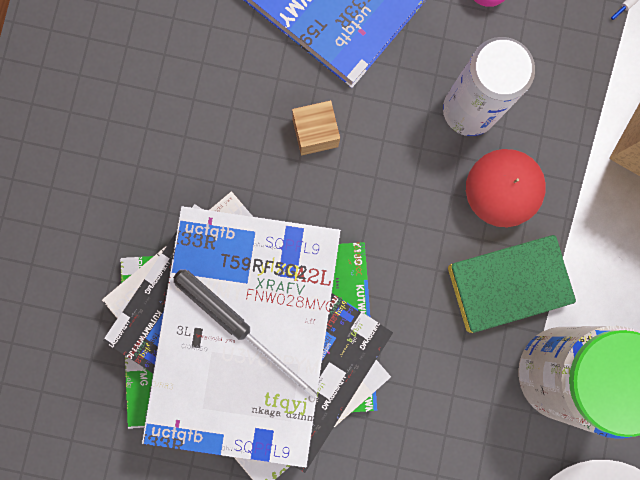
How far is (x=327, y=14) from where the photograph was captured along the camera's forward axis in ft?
2.60

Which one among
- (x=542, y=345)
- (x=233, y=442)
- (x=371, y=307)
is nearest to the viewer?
(x=233, y=442)

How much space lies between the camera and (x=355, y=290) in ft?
2.52

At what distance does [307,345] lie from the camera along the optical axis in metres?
0.70

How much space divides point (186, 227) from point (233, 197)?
0.212 ft

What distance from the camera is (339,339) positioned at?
0.73m

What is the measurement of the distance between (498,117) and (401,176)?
0.11 meters

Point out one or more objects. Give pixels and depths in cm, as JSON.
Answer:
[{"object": "jar", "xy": [585, 378], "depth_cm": 63.0}, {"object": "screwdriver", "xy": [229, 320], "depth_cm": 68.2}]

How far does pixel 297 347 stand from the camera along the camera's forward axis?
697 millimetres

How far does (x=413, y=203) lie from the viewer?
79.6cm

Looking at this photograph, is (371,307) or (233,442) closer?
(233,442)

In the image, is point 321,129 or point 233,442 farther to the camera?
point 321,129

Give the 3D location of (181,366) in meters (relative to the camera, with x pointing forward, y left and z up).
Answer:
(0.692, 0.115, -0.105)

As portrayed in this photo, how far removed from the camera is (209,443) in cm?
68.6

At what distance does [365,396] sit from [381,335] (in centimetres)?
5.6

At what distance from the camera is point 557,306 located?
0.76 metres

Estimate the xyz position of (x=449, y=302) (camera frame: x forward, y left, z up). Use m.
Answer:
(0.787, -0.122, -0.059)

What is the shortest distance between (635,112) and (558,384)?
0.30 meters
